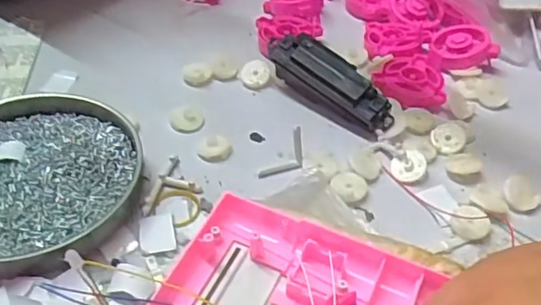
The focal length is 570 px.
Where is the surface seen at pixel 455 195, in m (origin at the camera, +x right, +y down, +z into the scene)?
(0.120, 0.028, 0.370)

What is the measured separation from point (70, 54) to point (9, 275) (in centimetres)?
22.0

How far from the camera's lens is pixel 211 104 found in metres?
0.430

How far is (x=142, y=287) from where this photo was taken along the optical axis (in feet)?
1.034

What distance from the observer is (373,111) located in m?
0.395

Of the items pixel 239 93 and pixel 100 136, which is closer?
pixel 100 136

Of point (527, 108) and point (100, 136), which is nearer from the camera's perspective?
point (100, 136)

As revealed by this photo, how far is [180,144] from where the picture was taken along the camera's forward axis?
1.294ft

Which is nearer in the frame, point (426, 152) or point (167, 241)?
point (167, 241)

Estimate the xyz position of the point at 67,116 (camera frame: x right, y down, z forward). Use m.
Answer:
(-0.139, -0.024, 0.391)

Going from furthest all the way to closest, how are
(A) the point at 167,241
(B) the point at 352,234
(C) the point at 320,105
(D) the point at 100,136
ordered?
1. (C) the point at 320,105
2. (D) the point at 100,136
3. (A) the point at 167,241
4. (B) the point at 352,234

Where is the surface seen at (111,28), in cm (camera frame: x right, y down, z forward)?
(-14.0, -10.9, 50.1)

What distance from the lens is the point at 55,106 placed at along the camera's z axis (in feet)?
1.297

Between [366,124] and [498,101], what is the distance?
0.113 m

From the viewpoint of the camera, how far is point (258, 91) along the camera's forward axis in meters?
0.441

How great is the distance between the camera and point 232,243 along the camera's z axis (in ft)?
0.965

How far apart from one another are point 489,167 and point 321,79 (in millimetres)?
128

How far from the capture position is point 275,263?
0.287m

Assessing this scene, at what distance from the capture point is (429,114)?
0.413m

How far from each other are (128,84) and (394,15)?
234 millimetres

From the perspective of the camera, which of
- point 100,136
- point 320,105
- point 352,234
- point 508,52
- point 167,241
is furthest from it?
point 508,52

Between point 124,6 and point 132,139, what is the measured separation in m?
0.202

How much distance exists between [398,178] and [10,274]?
23.9 centimetres
